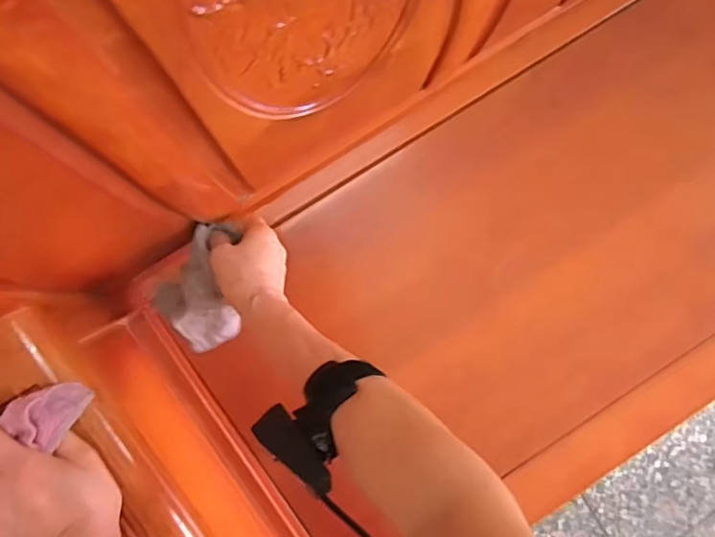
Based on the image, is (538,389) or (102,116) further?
(538,389)

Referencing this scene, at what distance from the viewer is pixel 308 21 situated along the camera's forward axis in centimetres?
32.2

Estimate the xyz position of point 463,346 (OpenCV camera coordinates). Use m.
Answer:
(0.148, 0.109, 0.754)

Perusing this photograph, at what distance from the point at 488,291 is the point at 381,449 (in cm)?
42.4

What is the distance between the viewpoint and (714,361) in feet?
2.56

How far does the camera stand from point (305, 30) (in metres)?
0.33

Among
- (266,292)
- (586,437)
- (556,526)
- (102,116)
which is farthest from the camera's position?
(556,526)

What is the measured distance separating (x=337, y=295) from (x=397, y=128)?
0.809 ft

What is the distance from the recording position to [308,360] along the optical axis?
416mm

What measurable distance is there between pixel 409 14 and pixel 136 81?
0.628 feet

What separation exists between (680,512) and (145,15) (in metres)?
1.55

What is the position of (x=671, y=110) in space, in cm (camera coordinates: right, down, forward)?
(39.9, -20.0, 68.4)

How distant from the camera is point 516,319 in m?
0.75

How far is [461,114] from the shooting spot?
0.70 meters

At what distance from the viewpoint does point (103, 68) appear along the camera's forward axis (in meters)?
0.26

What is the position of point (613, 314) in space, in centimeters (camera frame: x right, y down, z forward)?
(35.3, 6.3, 74.0)

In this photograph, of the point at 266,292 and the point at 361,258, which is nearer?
the point at 266,292

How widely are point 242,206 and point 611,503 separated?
1197 mm

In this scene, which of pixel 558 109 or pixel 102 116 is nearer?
pixel 102 116

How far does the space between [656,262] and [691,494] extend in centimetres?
89.4

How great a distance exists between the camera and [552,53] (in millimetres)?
694

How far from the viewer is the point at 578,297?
2.418 ft

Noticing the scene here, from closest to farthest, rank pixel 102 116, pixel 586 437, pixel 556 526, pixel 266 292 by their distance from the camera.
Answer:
pixel 102 116 < pixel 266 292 < pixel 586 437 < pixel 556 526
